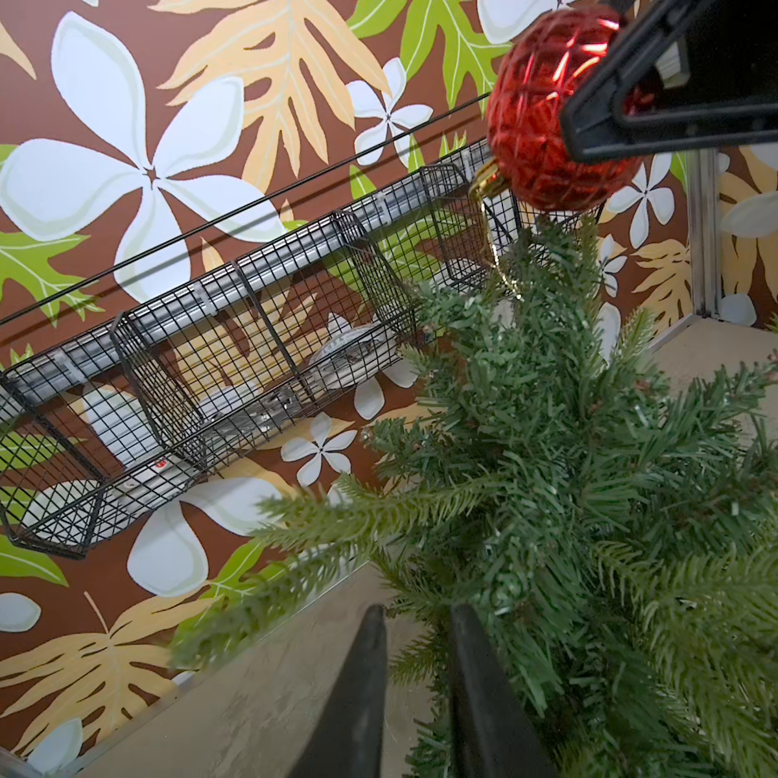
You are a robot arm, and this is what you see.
what vertical direction in the picture gets the gripper away from the red bauble located at column 552, row 60, down or up? -> Down
Right or left — which way should the gripper go to line up with the red bauble located at column 552, row 60? -> Right
which way from the jaws is the tree located at column 590, row 506 in the image, right or left? -> Right
